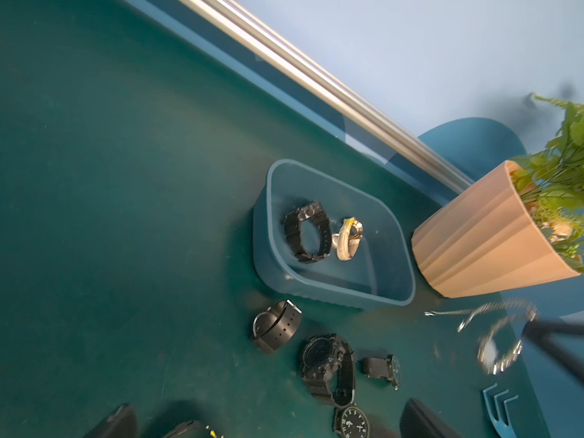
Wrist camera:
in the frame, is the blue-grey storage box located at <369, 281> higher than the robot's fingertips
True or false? true
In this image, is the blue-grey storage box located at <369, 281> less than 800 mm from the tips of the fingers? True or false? true
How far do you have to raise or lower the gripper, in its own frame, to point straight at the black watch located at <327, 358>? 134 mm down
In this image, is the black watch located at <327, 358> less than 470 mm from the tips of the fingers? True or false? true
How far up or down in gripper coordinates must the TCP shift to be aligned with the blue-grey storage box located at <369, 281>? 143 mm down
